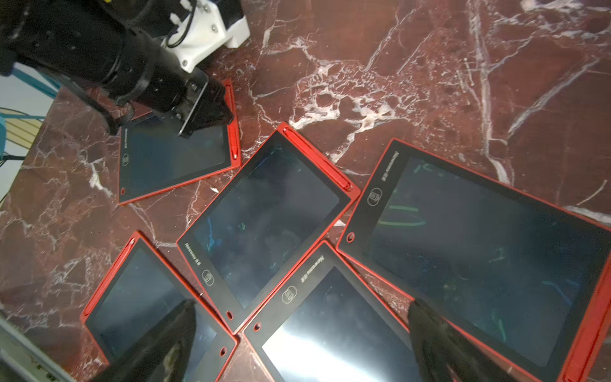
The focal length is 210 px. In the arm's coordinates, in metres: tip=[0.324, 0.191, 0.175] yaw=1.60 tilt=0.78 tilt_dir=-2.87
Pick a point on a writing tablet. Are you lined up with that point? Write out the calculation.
Writing tablet: at (289, 194)
Going straight down, the gripper lands at: (333, 278)
Offset right in the picture ≈ -0.052 m
Offset up in the picture ≈ 0.093 m
Picture right, in the arm's axes = (cos(yaw), sin(yaw)) = (cos(1.60), sin(1.60)) = (-0.029, 1.000)
Picture up, in the arm's axes = (-sin(yaw), cos(yaw)) = (-1.000, -0.029)
Move = offset right * picture right + offset up * picture up = -0.052 * (-0.029, 1.000) + 0.093 * (-1.000, -0.029) = (-0.091, -0.055) m
New position = tip + move = (0.324, 0.191) + (-0.091, -0.055) = (0.233, 0.136) m
Distance to move = sqrt((-0.091)^2 + (-0.055)^2) = 0.106 m
Lined up (within 0.02 m)? 0.106 >= 0.02, so no
